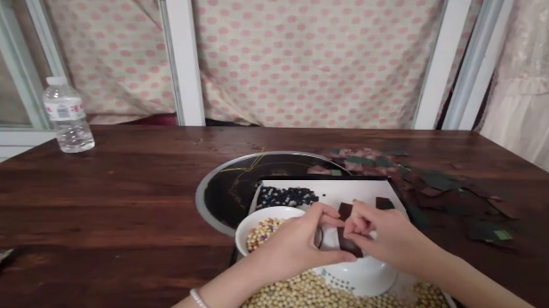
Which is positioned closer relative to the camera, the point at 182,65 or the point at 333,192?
the point at 333,192

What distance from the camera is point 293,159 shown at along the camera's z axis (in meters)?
0.67

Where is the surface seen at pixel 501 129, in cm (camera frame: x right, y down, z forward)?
(69.5, -9.2, 78.9)

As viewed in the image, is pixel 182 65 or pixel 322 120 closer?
pixel 182 65

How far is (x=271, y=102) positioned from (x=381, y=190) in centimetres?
50.6

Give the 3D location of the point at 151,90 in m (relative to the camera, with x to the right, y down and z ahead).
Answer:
(-0.366, -0.255, 0.847)

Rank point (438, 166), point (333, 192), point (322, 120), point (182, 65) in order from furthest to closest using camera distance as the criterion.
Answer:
point (322, 120) > point (182, 65) > point (438, 166) > point (333, 192)

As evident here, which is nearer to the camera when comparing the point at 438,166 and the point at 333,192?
the point at 333,192

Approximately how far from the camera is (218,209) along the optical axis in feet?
1.68

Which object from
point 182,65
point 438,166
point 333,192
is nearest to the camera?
point 333,192

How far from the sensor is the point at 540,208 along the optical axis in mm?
480

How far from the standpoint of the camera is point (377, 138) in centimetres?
78.8

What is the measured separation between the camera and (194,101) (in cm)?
83.2

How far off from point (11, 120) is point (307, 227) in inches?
43.39

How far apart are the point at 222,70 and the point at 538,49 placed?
0.89 meters

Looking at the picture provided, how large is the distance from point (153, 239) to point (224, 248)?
10.6 cm

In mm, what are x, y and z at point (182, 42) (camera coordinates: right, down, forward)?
(-242, -384, 699)

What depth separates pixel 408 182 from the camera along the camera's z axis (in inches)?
21.88

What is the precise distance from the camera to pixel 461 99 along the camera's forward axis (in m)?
0.80

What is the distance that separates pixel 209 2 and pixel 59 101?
0.46 meters

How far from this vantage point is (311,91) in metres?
0.85

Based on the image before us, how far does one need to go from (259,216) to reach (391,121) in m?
0.71

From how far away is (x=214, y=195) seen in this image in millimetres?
546
